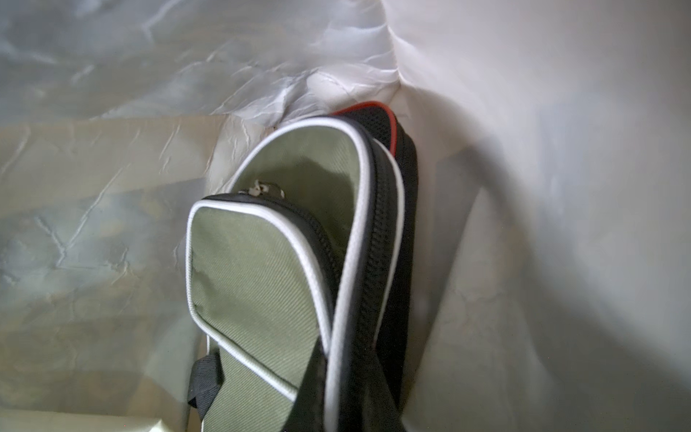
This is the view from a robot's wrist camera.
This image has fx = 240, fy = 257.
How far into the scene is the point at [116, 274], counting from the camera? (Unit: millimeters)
Roughly 182 millimeters from the viewpoint.
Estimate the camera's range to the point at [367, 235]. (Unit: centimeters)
It's roughly 8.0 centimeters from the lens.
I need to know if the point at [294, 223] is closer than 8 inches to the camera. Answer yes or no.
Yes
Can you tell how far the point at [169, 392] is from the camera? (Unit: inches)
Estimated at 7.9 inches.
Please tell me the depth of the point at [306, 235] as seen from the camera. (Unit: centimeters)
Maybe 9.9 centimeters.
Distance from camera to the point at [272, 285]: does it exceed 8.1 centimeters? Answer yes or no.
Yes
